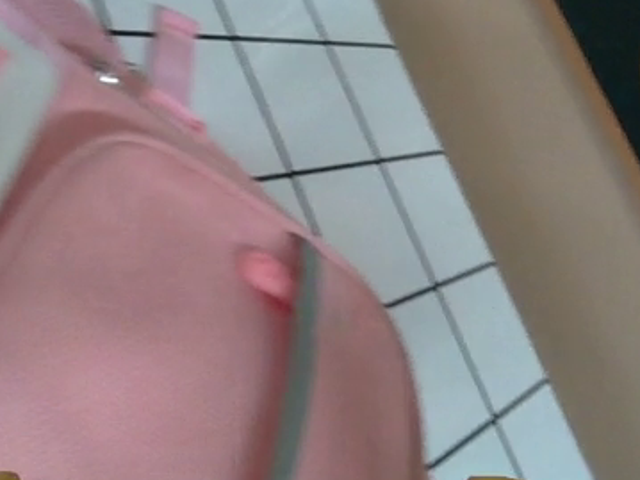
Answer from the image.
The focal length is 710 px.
> What is the depth value of the spot at (70, 100)?
24.0 centimeters.
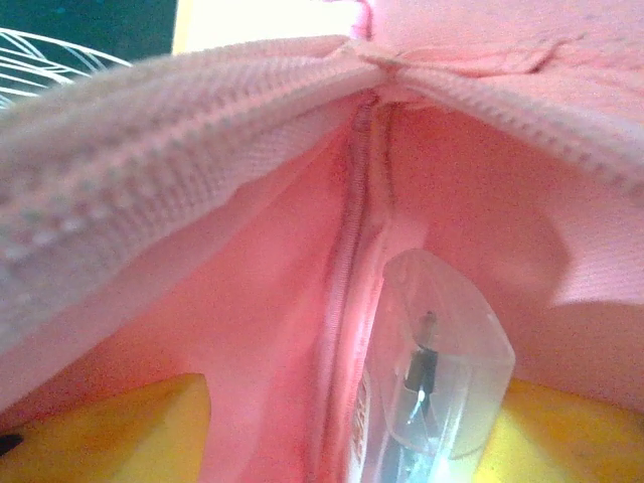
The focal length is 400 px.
> What is the depth value of the spot at (56, 42)?
35.1 centimeters.
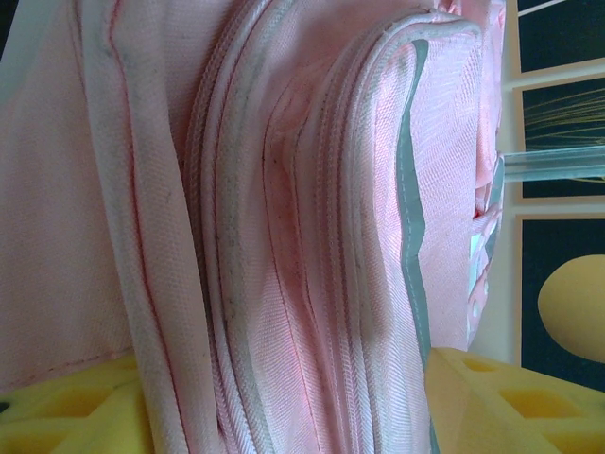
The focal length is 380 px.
> What is the depth value of the spot at (183, 371)?
7.2 centimeters.
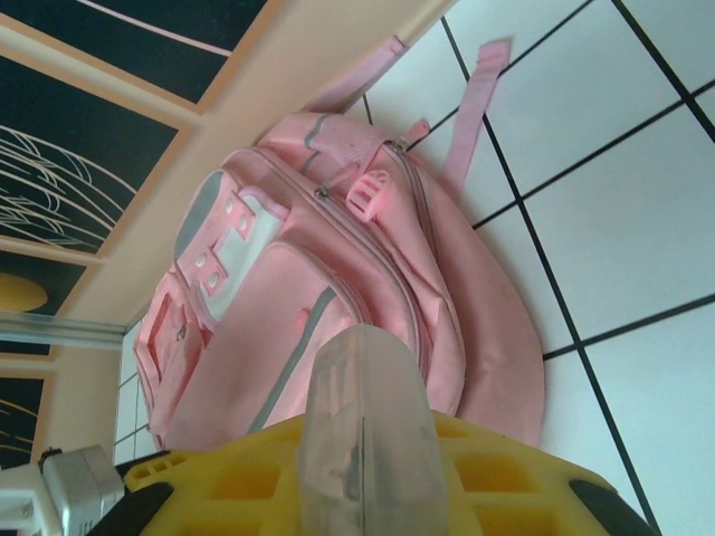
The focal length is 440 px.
> What is the depth value of the spot at (450, 381)?
23.2 centimeters.
